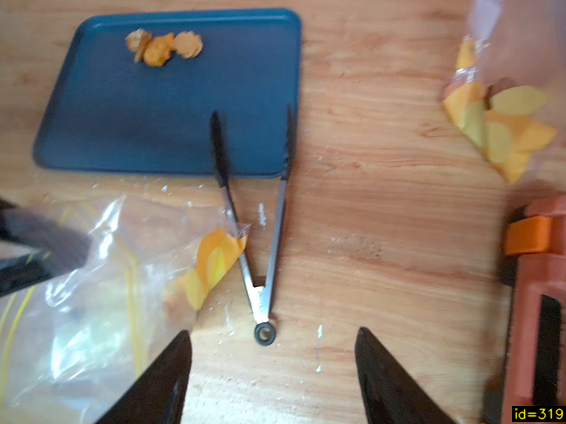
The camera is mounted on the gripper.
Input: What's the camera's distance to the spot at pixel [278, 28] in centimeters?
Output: 37.2 cm
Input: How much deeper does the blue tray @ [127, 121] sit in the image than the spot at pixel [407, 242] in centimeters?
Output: 5.9 cm
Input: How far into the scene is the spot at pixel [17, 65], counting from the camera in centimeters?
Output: 38.9 cm
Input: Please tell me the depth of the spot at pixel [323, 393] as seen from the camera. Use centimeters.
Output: 24.8 cm
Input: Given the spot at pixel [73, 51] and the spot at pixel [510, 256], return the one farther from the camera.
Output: The spot at pixel [73, 51]
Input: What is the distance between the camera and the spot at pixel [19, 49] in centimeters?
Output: 39.9 cm
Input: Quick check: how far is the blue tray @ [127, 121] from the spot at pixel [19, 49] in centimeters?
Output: 28.5 cm
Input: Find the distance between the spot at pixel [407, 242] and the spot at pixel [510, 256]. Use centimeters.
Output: 9.7 cm
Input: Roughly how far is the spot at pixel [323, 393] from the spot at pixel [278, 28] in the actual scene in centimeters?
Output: 46.5 cm
